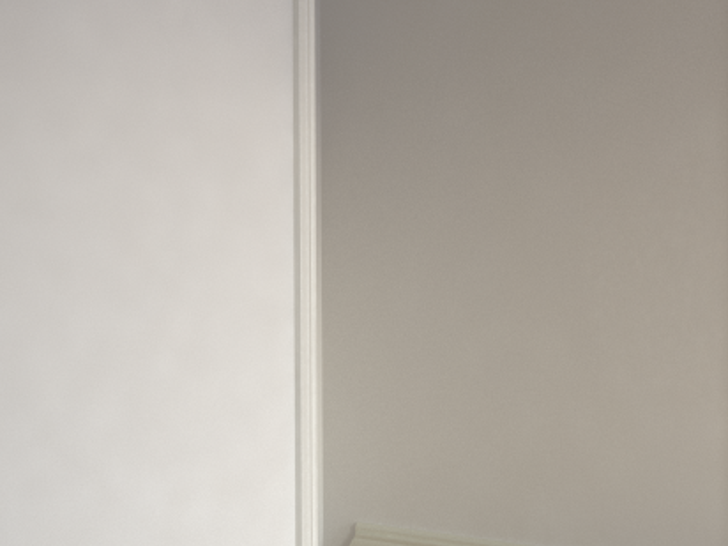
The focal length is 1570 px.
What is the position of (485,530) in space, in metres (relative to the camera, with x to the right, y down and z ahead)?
(0.43, 0.91, 5.56)

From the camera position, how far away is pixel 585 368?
5.25 m

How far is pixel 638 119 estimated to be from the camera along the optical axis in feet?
16.7

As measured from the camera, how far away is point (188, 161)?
9.92 feet

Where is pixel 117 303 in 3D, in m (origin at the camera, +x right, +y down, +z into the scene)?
(-0.44, 0.05, 2.91)

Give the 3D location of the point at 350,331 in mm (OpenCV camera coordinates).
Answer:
(-46, 220, 5992)

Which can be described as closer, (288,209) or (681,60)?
(288,209)

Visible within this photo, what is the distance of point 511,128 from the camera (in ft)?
17.9

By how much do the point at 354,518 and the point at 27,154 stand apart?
3462mm

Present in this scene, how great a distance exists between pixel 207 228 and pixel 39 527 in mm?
637

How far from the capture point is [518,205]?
17.8ft

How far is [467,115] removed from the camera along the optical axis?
5585 mm

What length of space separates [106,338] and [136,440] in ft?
0.66

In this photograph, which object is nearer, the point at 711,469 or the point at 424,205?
the point at 711,469

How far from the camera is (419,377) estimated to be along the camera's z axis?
18.9 feet

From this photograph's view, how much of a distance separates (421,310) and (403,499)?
2.31ft

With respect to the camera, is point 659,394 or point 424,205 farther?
point 424,205

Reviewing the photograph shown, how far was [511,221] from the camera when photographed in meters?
5.46

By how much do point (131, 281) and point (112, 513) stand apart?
0.42 m

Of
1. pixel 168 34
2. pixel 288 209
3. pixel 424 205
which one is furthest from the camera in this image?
pixel 424 205

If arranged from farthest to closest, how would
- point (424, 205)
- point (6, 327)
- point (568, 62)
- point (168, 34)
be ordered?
point (424, 205), point (568, 62), point (168, 34), point (6, 327)

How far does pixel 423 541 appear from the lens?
573 cm

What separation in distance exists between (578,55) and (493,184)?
566 mm
